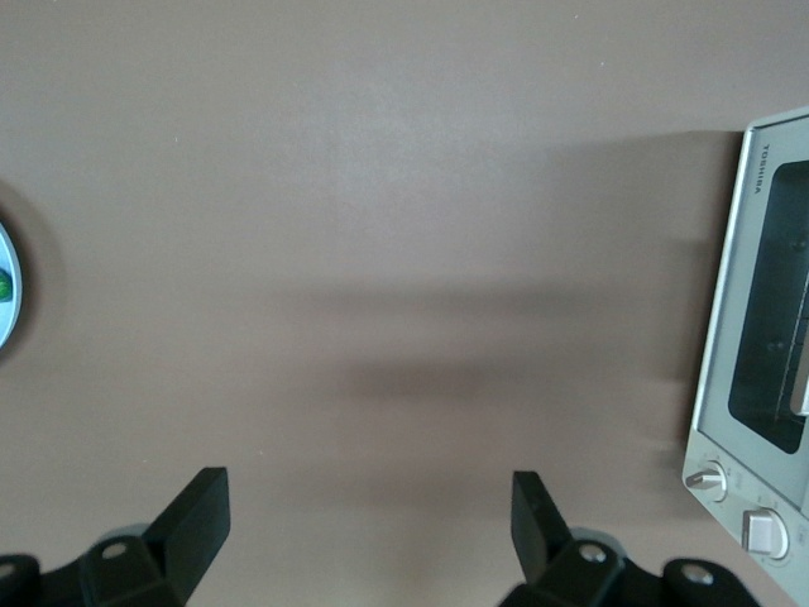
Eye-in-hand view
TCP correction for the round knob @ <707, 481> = right 0.28 m, down 0.15 m
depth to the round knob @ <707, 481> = 0.45 m
